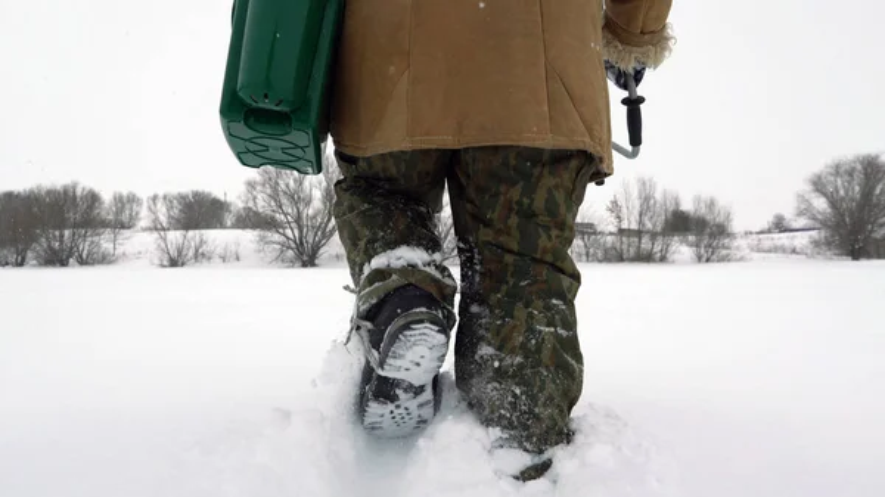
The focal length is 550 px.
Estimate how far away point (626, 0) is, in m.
1.315
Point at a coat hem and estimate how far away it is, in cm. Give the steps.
Pixel: (486, 140)
Edges: (335, 143), (609, 149)
Apparent size = √((609 − 335)² + (149 − 143)²) = 274 px
True size ≈ 52.6 cm
Depth = focal length × true size / apparent size = 550 × 52.6 / 274 = 105.6 cm
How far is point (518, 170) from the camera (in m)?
1.110
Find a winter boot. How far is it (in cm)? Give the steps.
Pixel: (401, 363)
Edges: (391, 437), (413, 285)
Apparent size = √((413 − 391)² + (437 − 285)²) = 154 px
True size ≈ 28.4 cm
Depth = focal length × true size / apparent size = 550 × 28.4 / 154 = 101.4 cm
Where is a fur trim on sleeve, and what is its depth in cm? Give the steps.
Pixel: (636, 52)
Edges: (602, 49), (671, 49)
Apparent size = 671 − 602 = 69 px
True size ≈ 17.5 cm
Depth = focal length × true size / apparent size = 550 × 17.5 / 69 = 139.5 cm
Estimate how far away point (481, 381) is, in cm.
109.3
